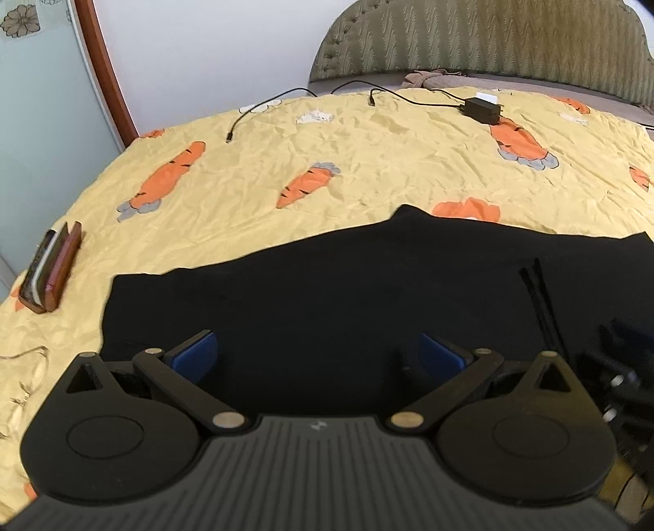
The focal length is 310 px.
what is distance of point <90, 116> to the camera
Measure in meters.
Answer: 0.809 meters
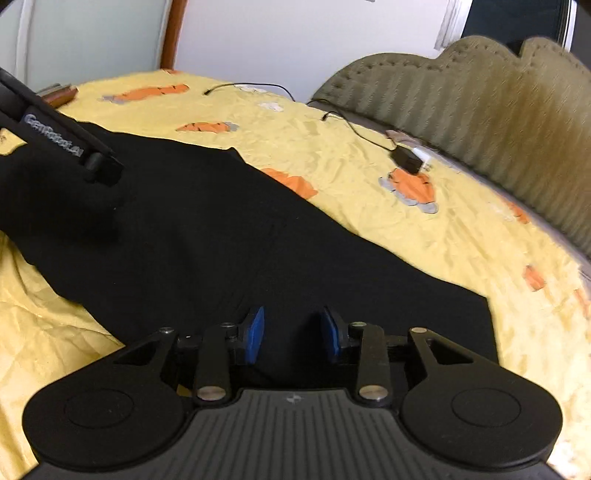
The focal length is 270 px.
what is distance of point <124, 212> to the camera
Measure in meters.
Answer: 0.190 meters
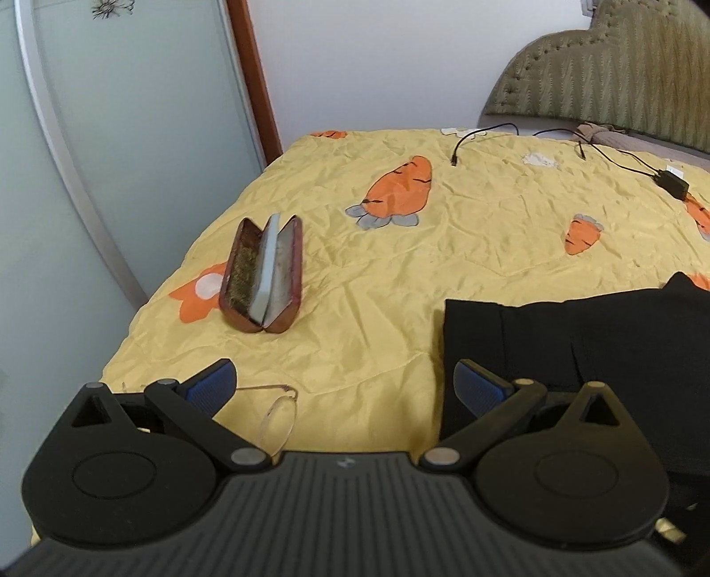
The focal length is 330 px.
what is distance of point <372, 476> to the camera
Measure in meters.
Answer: 0.057 meters
